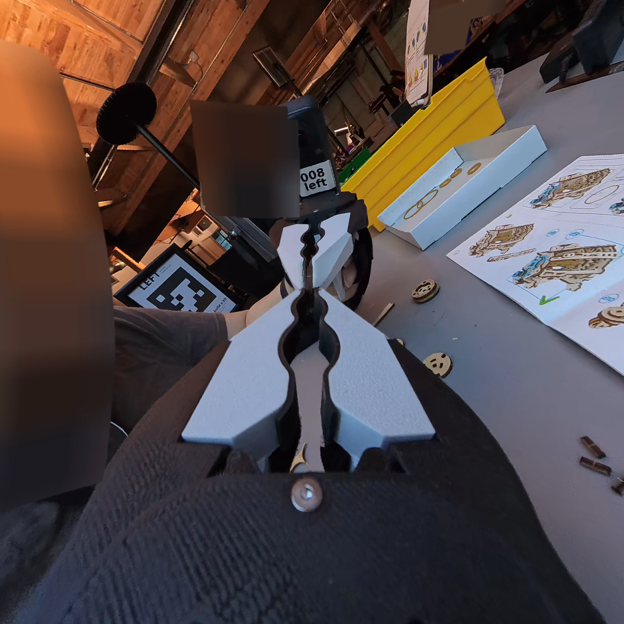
Operator: How long would a straight line from the point at (171, 109) to the point at (224, 515) be (inches)? Reply in plain English.
Robot: Measured in 3D, the distance from the point at (171, 109) to the point at (224, 515) is 230.8 in.
Operator: Does the point at (224, 515) or the point at (92, 10) sit farther from the camera? Reply in plain English.
Robot: Between the point at (224, 515) and the point at (92, 10), the object deeper in the scene is the point at (92, 10).
Operator: Next, the distance between the point at (92, 10) and the point at (382, 371). (in inches) Reply in plain English.
Robot: The segment joining the point at (92, 10) and the point at (382, 371) has a length of 173.1 in.
Operator: Please report the distance between the lens and the point at (175, 380). (in inches) Reply in plain English.
Robot: From the viewpoint of this photo, the point at (175, 380) is 14.7 in away.
Operator: how much further is the point at (350, 9) than the point at (25, 527) from the cam
(in inches) Reply in plain English.
Robot: Measured from the camera, the point at (350, 9) sits behind the point at (25, 527) by 181.4 in.
Operator: Checking: how far is the point at (171, 109) from my camera right now (inches)? Reply in plain English.
Robot: Measured from the camera, the point at (171, 109) is 168.6 in away.
